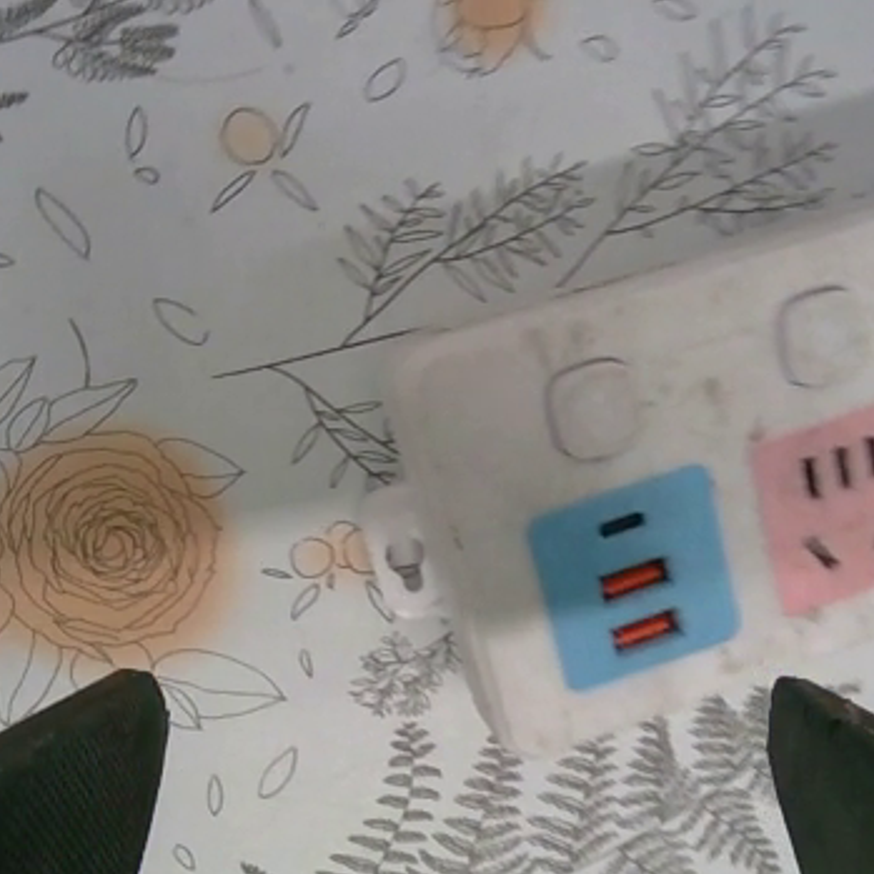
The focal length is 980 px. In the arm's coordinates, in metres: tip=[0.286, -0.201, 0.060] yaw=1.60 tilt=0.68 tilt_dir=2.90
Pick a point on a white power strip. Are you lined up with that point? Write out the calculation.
White power strip: pixel (777, 449)
Going straight down, the gripper lands at: (411, 611)
Gap right in the picture ~ 0.060 m
Gap up in the picture ~ 0.034 m
Picture right, in the arm's axes = (cos(yaw), sin(yaw)) = (cos(1.60), sin(1.60)) = (-0.029, 1.000)
Picture up, in the arm's axes = (-sin(yaw), cos(yaw)) = (-1.000, -0.029)
Move = gap right * picture right + gap up * picture up = 0.060 * (-0.029, 1.000) + 0.034 * (-1.000, -0.029) = (-0.036, 0.059) m
Goal = tip + move = (0.286, -0.201) + (-0.036, 0.059) = (0.250, -0.142) m
Distance to move = sqrt((-0.036)**2 + 0.059**2) = 0.069 m
Lined up (within 0.02 m)? 0.069 >= 0.02, so no
